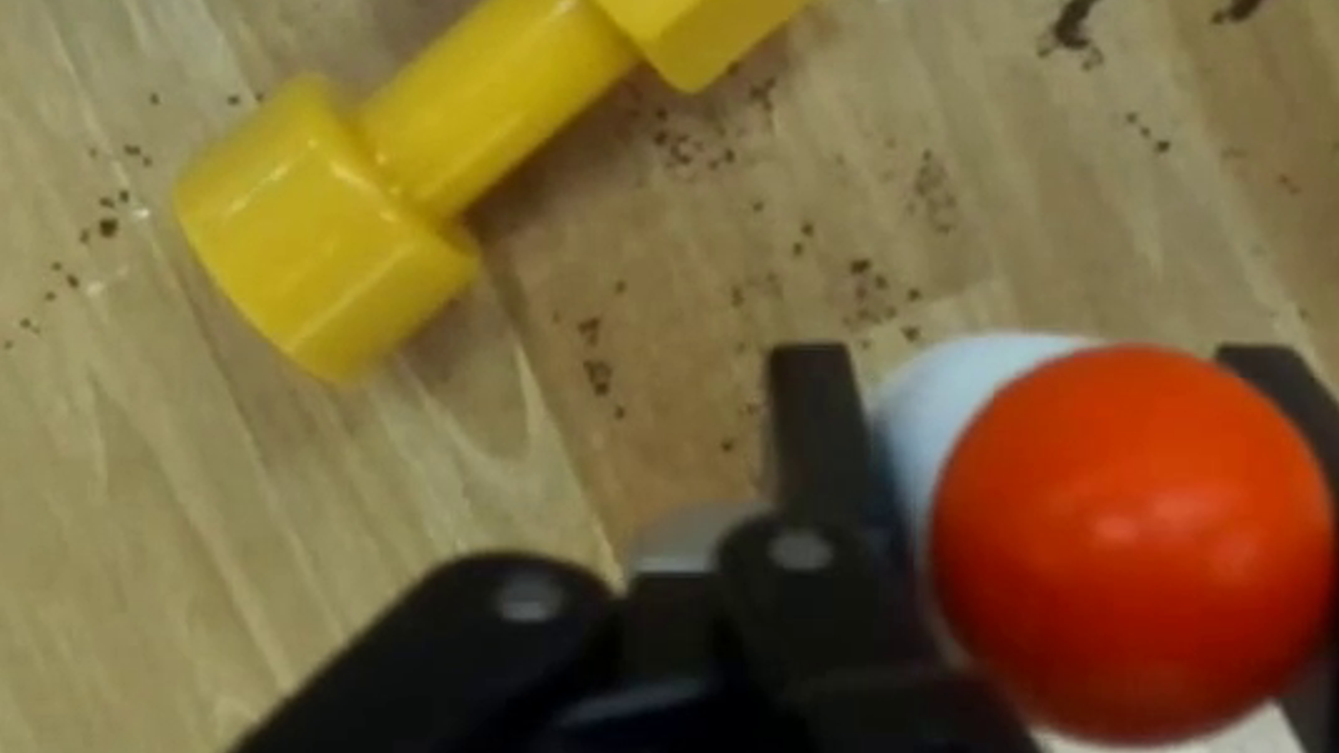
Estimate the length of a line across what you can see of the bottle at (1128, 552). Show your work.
True size ≈ 3.2 cm
Opposite edges: (1068, 335), (1182, 742)
Apparent size = √((1182 − 1068)² + (742 − 335)²) = 423 px
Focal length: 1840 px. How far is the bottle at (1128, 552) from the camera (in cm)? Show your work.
Distance from the camera = focal length × true size ÷ apparent size = 1840 × 3.2 ÷ 423 = 13.9 cm
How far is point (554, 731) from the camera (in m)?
0.114
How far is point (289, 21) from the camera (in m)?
0.215
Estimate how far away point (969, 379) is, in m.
0.155
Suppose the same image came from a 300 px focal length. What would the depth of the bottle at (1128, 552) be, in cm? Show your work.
Distance from the camera = focal length × true size ÷ apparent size = 300 × 3.2 ÷ 423 = 2.3 cm
